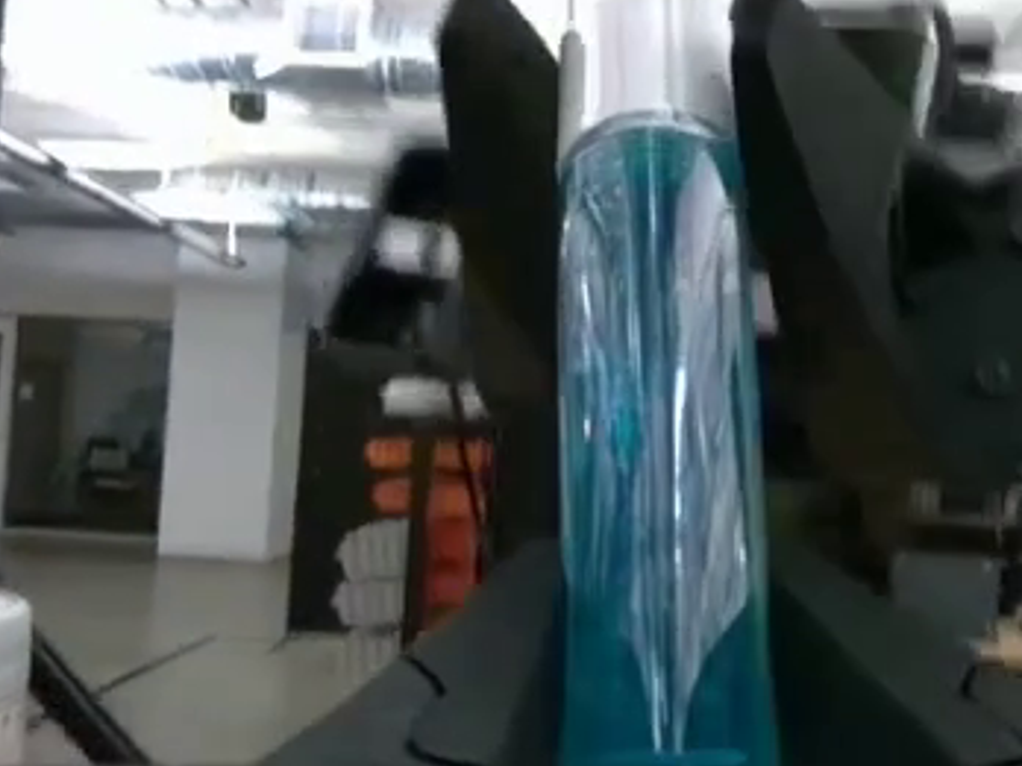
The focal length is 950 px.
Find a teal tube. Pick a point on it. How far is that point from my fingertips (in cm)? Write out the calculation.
Where the fingertips would meet: at (653, 570), depth ≈ 10.9 cm
Teal tube: at (647, 409), depth ≈ 9.5 cm
Ahead = object depth - fingertip depth = 9.5 - 10.9 = -1.4 cm
Right of the fingertips ≈ -0.2 cm
Down from the fingertips ≈ -1.9 cm
Distance = √(ahead² + right² + down²) = √((-1.4)² + (-0.2)² + (-1.9)²) = 2.4 cm
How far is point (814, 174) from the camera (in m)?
0.119
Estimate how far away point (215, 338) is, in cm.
526.2
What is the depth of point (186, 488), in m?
5.234
